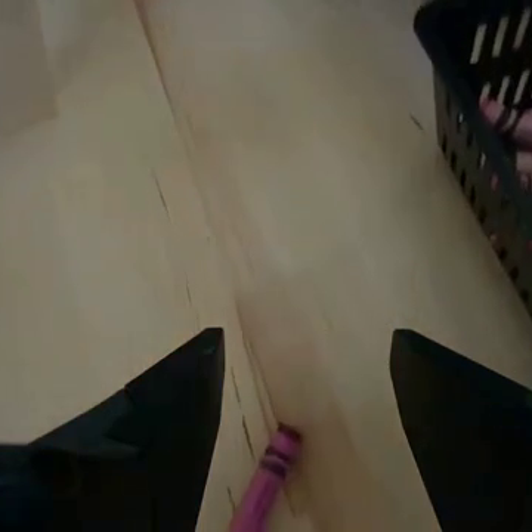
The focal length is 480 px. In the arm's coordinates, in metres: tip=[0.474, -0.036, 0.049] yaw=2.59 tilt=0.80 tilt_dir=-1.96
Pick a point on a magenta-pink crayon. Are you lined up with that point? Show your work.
Magenta-pink crayon: pixel (284, 449)
Where the gripper would land if lowered vertically: (326, 392)
Gap right in the image: about -0.014 m
Gap up in the image: about -0.017 m
Image right, in the arm's axes = (cos(yaw), sin(yaw)) = (cos(2.59), sin(2.59)) = (-0.852, 0.524)
Image up, in the arm's axes = (-sin(yaw), cos(yaw)) = (-0.524, -0.852)
Move = gap right * image right + gap up * image up = -0.014 * (-0.852, 0.524) + (-0.017) * (-0.524, -0.852) = (0.021, 0.007) m
Goal = tip + move = (0.474, -0.036) + (0.021, 0.007) = (0.495, -0.029) m
Distance to move = sqrt(0.021^2 + 0.007^2) = 0.022 m
Lined up (within 0.02 m)? 0.022 >= 0.02, so no
